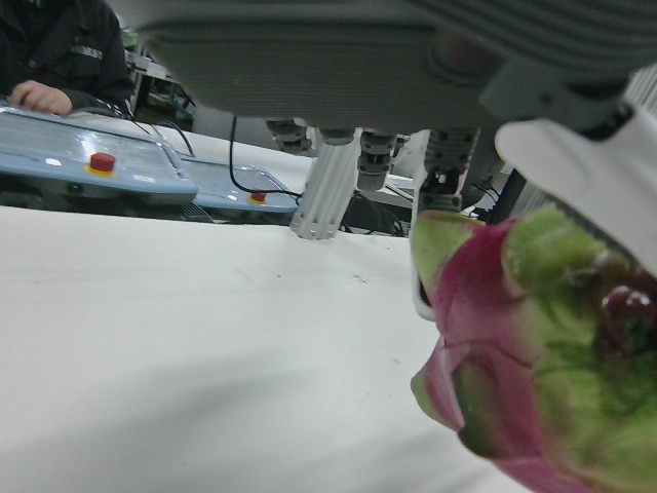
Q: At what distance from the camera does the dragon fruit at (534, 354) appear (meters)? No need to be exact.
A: I'd estimate 0.13 m.
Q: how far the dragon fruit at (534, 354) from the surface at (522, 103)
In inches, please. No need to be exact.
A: Looks like 3 in.
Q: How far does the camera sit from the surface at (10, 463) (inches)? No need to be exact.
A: Estimated at 10 in.
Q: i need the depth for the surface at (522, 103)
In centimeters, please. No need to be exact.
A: About 8 cm from the camera.
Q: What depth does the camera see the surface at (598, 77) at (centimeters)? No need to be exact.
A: 7 cm.
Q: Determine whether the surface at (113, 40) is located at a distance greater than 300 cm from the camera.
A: no
